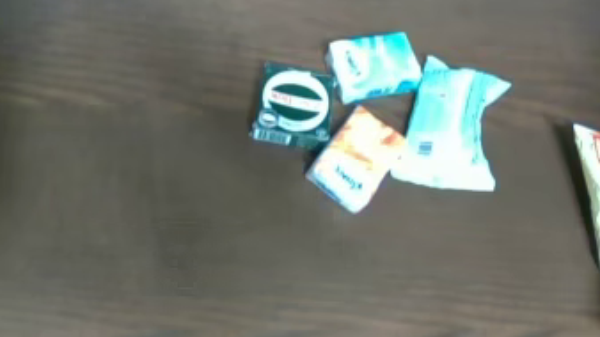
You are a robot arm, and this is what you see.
Determine whether the teal packet at (375, 64) is wider than 200 mm. (Y/N) -> N
How far from the camera would you say the teal packet at (375, 64) is? Answer in a sentence. -> The teal packet at (375, 64) is at a depth of 495 mm.
